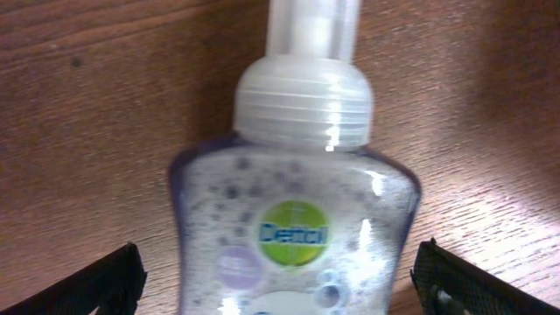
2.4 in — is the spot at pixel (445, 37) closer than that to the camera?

No

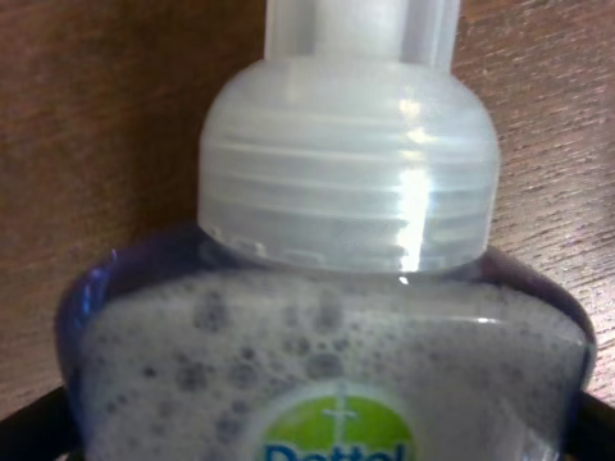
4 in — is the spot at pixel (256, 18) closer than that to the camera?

Yes

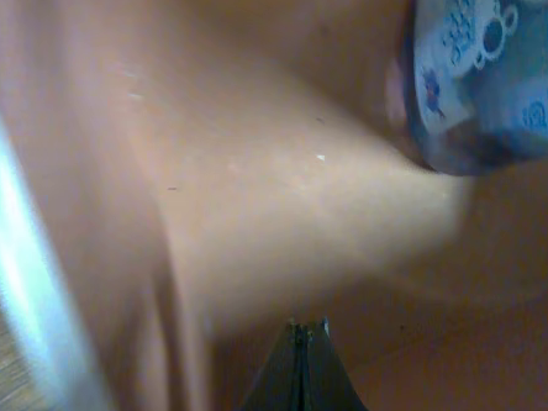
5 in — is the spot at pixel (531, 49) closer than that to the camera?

Yes

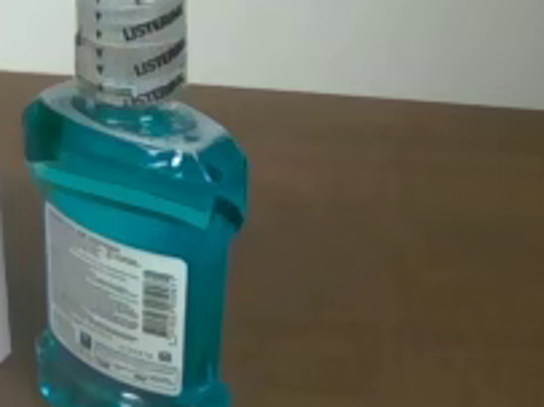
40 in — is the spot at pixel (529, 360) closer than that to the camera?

Yes

